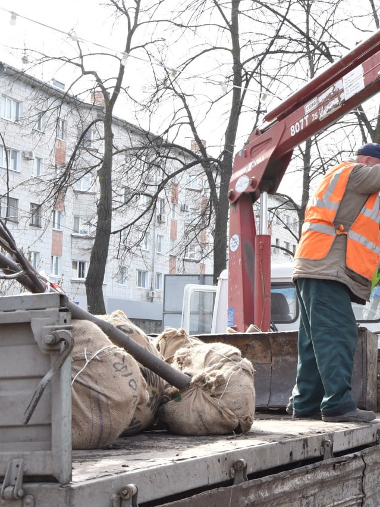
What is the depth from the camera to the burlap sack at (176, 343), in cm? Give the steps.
Opposite edges: (163, 359), (198, 338)
Real size parallel to the image plane ~ 21.5 cm
Apparent size = sqrt((198 - 163)**2 + (359 - 338)**2) = 41 px
Focal length ~ 790 px
Depth = focal length * real size / apparent size = 790 * 21.5 / 41 = 414.3 cm
